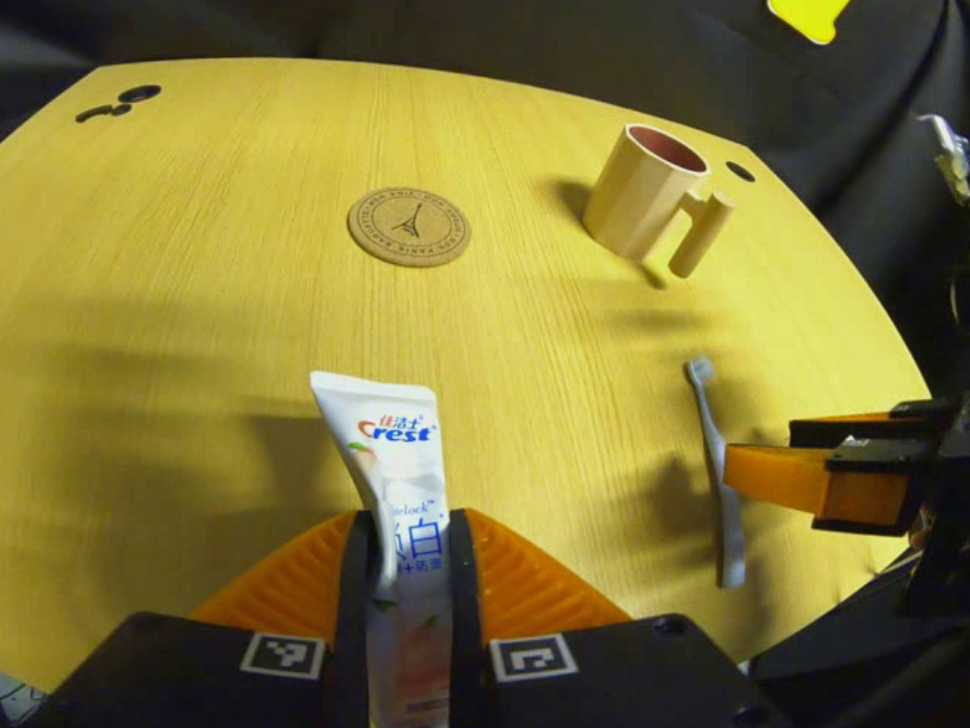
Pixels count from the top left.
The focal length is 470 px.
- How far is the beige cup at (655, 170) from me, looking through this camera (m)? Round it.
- 0.30 m.
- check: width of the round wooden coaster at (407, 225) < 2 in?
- No.
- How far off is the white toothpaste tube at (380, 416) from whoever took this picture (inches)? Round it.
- 6 in.
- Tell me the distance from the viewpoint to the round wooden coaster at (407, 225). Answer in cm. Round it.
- 34 cm.
